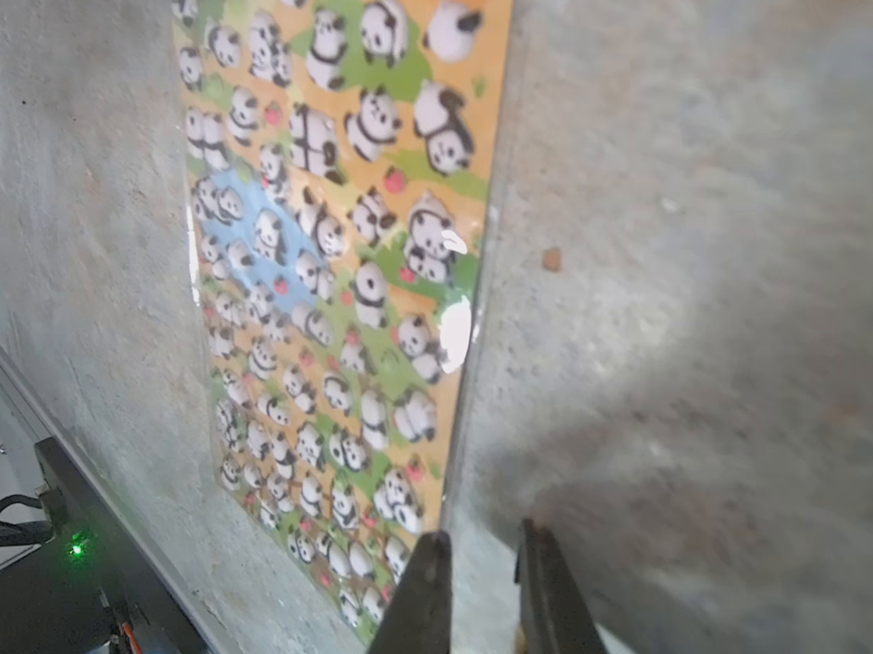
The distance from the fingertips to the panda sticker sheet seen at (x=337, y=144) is 7.5 centimetres.
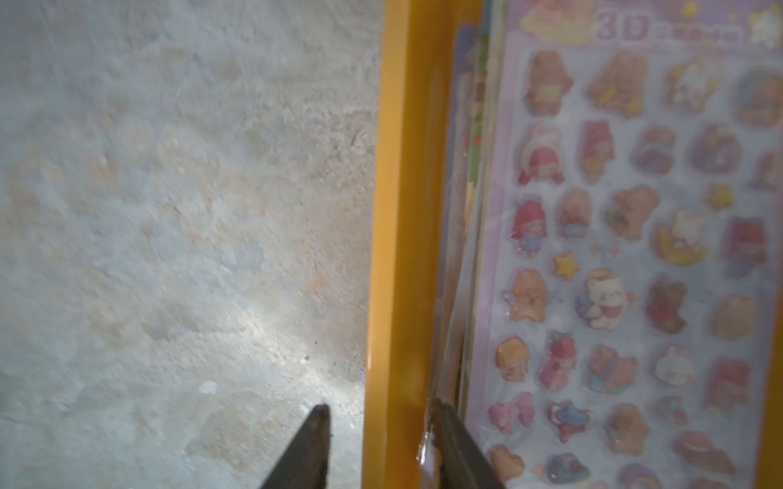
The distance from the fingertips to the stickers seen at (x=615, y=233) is 10.3 centimetres.
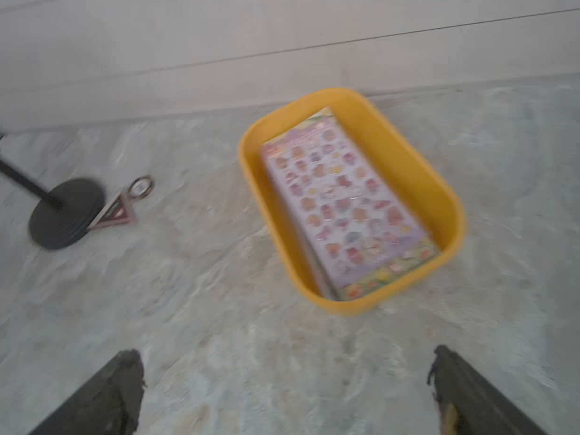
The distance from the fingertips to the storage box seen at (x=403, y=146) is 28.5 centimetres.
